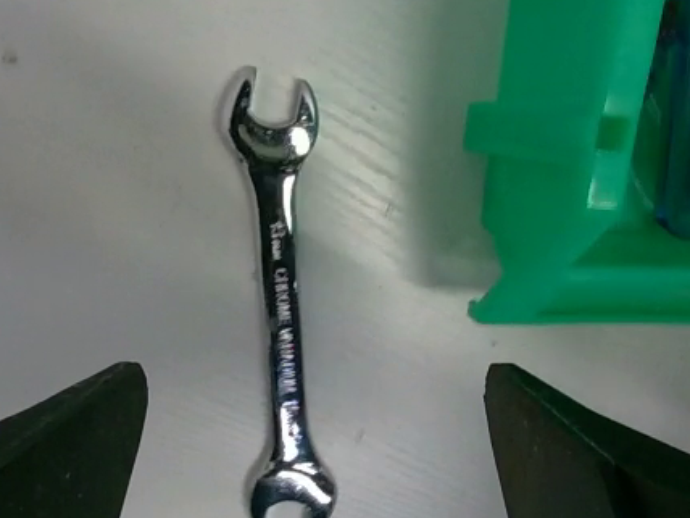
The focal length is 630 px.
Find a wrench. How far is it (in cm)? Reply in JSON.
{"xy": [274, 152], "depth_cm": 19.4}
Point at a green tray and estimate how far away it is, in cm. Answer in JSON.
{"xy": [568, 141], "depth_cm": 13.4}
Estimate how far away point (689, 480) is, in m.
0.077
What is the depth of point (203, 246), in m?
0.201
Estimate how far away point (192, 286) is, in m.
0.203
